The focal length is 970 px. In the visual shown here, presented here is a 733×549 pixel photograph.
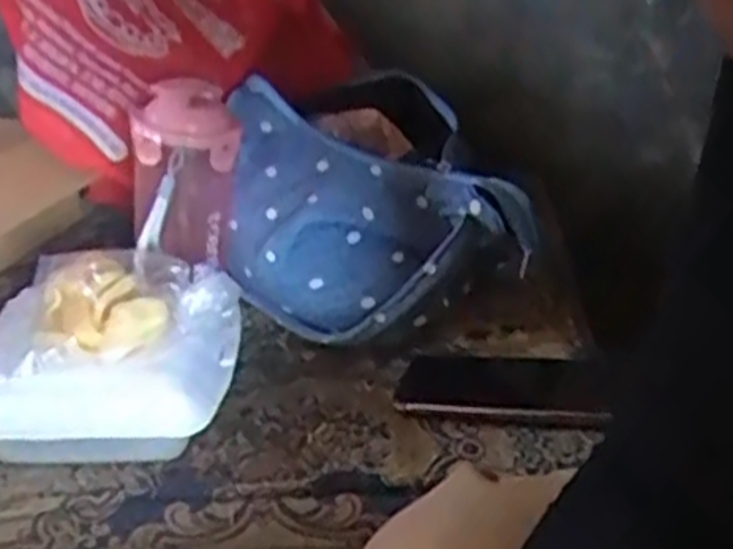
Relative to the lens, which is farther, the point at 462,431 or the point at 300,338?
the point at 300,338

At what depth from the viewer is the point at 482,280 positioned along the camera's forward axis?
79.2 cm

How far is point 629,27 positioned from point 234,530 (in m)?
0.661

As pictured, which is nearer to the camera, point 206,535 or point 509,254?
point 206,535

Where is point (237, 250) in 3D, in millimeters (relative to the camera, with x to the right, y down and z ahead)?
(-101, -19, 765)

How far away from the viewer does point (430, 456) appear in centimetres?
62.8

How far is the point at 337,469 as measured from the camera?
0.623 meters

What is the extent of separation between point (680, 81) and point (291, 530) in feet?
2.141

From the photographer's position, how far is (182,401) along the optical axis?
0.642 metres

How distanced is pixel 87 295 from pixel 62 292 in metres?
0.021

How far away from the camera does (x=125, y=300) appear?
628 millimetres

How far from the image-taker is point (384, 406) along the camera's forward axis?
688mm

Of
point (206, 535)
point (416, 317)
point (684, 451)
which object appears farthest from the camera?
point (416, 317)

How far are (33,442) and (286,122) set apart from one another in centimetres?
32.2

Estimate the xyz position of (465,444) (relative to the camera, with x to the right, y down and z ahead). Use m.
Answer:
(0.065, 0.112, 0.640)

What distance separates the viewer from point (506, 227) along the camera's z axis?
0.720 m

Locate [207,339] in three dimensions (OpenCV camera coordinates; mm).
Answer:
(-107, 44, 654)

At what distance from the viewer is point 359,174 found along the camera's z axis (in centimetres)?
73.9

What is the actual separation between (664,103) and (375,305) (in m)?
0.447

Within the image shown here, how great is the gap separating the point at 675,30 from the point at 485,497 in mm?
697

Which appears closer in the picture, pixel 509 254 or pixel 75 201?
pixel 509 254

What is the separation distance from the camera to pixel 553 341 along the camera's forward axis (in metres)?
0.738

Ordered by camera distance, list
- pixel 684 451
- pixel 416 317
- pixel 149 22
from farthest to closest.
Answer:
pixel 149 22, pixel 416 317, pixel 684 451
